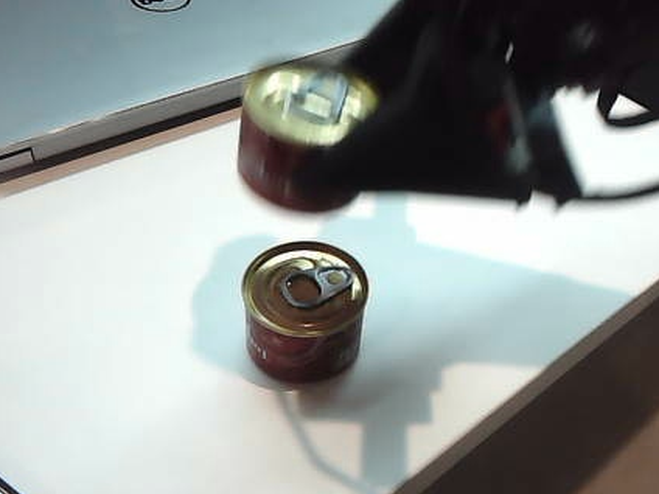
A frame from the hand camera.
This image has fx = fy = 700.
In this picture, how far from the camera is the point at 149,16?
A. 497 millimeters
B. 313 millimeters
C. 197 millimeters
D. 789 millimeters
A
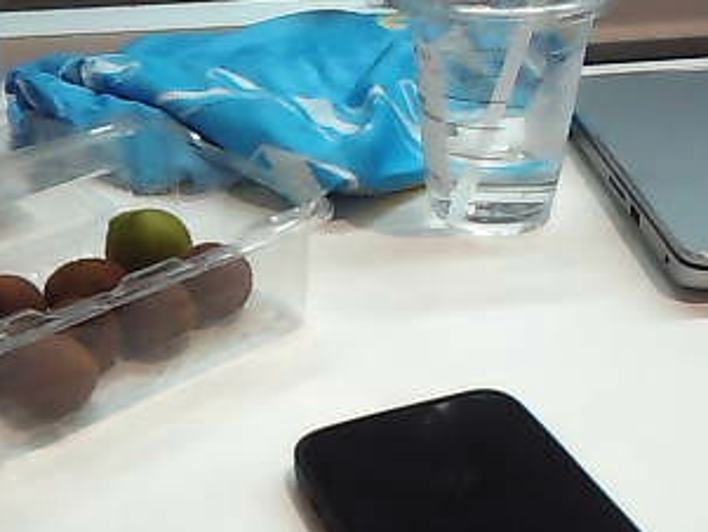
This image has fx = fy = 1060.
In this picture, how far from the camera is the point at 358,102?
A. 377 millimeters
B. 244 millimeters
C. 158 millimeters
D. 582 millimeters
D
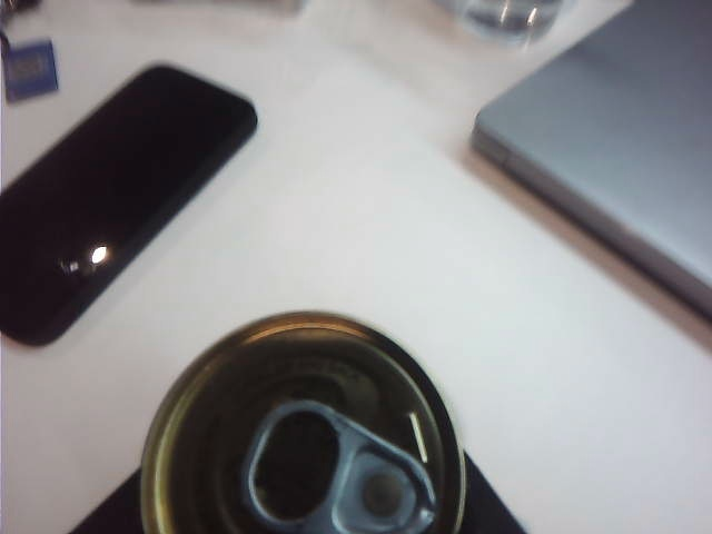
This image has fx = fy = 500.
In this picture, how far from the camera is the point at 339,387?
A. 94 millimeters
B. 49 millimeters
A
